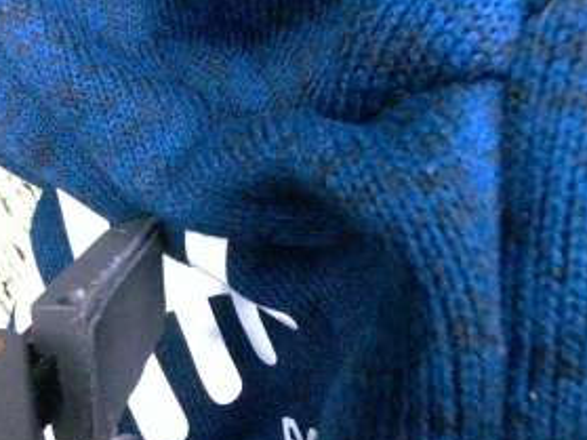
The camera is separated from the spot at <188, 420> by 10.3 cm.
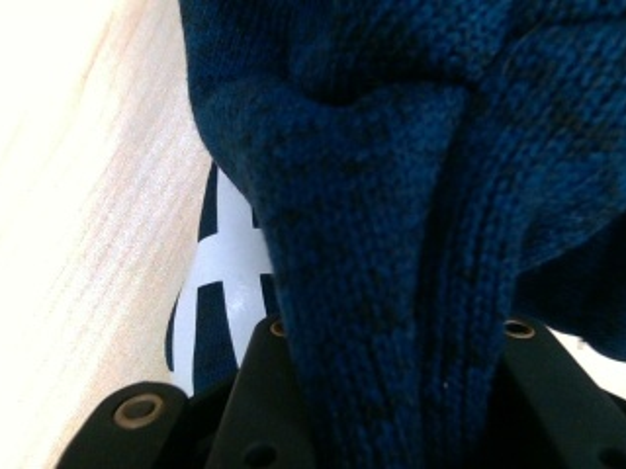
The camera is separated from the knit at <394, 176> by 6.1 cm.
